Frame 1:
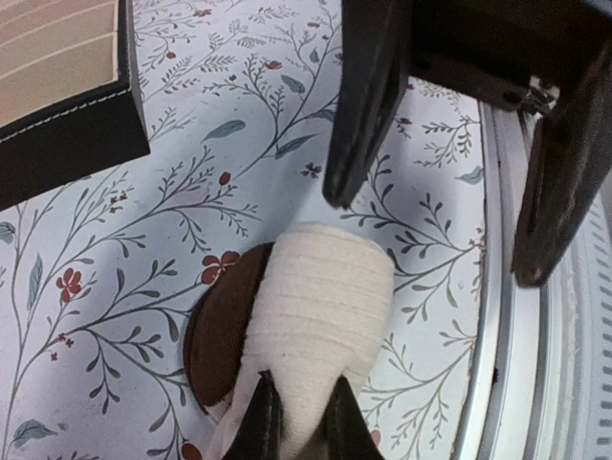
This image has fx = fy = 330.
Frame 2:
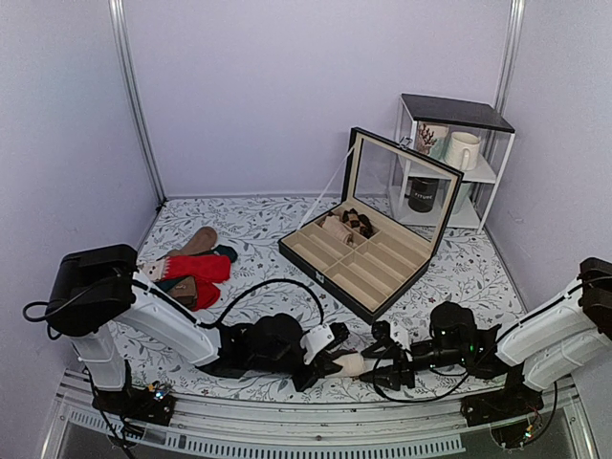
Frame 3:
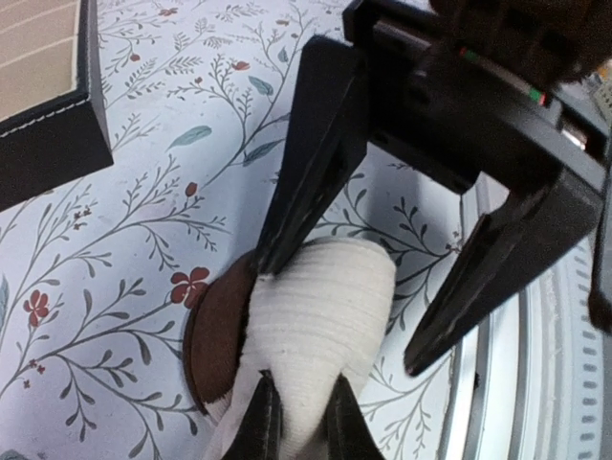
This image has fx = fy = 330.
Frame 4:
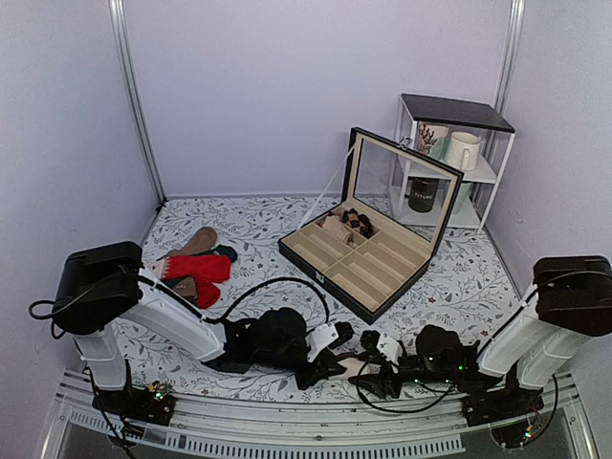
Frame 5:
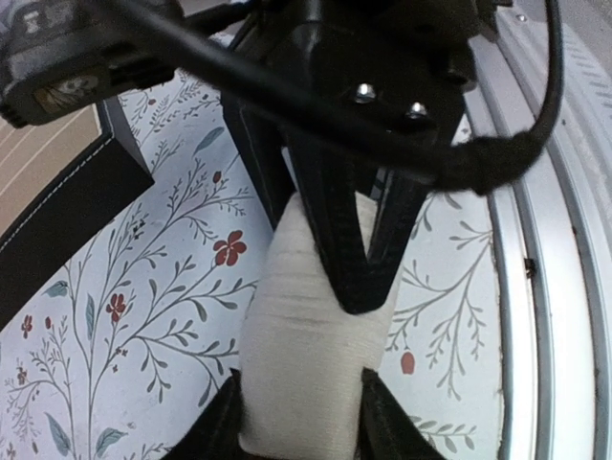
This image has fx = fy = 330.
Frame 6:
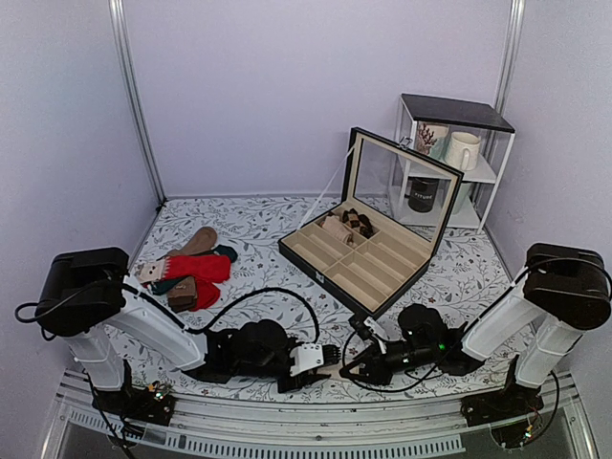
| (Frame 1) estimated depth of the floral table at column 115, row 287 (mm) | 124 |
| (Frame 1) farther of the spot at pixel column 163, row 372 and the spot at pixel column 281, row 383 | spot at pixel column 163, row 372 |
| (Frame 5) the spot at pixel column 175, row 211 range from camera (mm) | 173 |
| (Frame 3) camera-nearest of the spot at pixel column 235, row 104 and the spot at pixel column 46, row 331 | spot at pixel column 46, row 331 |
